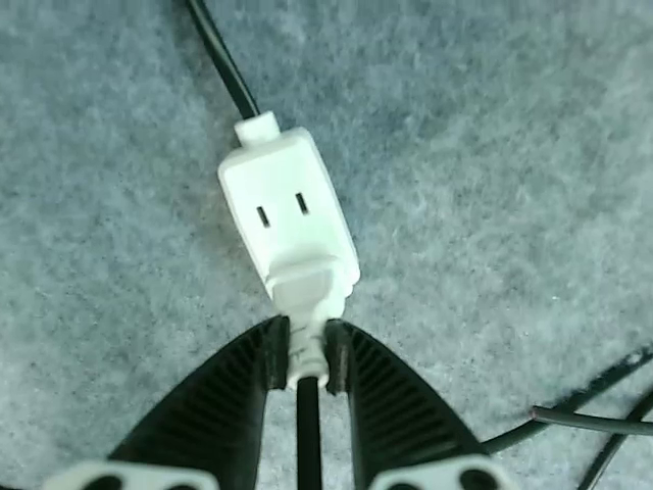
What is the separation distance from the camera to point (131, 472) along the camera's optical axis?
0.237ft

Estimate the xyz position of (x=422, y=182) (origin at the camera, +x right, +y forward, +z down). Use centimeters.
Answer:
(2.6, 14.4, -2.0)

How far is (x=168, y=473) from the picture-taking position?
74 mm

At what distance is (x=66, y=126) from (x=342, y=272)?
9.1cm

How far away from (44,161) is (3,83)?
0.024 m

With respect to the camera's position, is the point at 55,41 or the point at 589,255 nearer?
the point at 55,41

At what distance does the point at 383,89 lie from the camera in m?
0.133

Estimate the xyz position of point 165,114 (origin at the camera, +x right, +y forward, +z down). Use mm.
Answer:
(-50, 134, -38)

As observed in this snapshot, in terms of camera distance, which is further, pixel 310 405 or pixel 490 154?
pixel 490 154

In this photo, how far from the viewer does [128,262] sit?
0.152 meters

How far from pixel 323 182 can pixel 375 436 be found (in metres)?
0.073

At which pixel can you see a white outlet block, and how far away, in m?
(291, 214), 0.134 m

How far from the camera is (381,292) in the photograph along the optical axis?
15.8 cm

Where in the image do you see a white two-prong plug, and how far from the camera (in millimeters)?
(304, 289), 130 millimeters

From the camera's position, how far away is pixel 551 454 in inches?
7.43

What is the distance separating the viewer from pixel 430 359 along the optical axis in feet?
0.555

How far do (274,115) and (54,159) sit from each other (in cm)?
6.7

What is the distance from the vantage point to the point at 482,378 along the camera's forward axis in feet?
0.567

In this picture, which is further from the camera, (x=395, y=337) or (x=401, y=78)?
(x=395, y=337)
